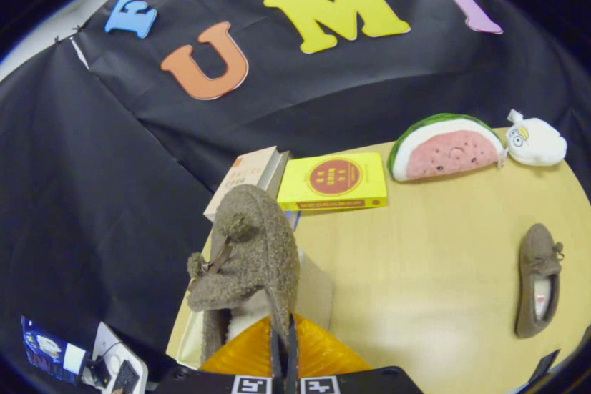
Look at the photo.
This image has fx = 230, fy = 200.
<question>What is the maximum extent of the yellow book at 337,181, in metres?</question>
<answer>0.265 metres</answer>
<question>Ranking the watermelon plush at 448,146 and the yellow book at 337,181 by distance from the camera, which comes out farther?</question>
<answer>The yellow book</answer>
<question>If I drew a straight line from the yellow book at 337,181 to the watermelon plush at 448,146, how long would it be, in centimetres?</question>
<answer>28.9 centimetres</answer>
